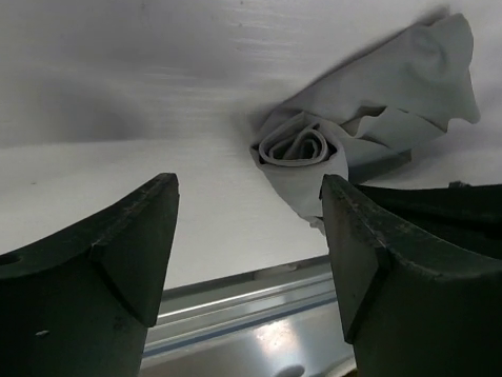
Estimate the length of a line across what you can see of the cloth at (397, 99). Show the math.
Real size: about 10.8 cm
Edge pixels: (273, 186), (471, 48)
Size in the image = sqrt((471 - 273)^2 + (186 - 48)^2) = 241 px
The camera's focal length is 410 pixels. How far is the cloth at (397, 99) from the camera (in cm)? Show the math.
Depth = focal length * real size / size in the image = 410 * 10.8 / 241 = 18.4 cm
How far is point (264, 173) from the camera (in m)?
0.187
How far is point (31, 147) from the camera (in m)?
0.141
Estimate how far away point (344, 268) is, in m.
0.108
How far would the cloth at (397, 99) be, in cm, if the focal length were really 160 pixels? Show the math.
Depth = focal length * real size / size in the image = 160 * 10.8 / 241 = 7.2 cm
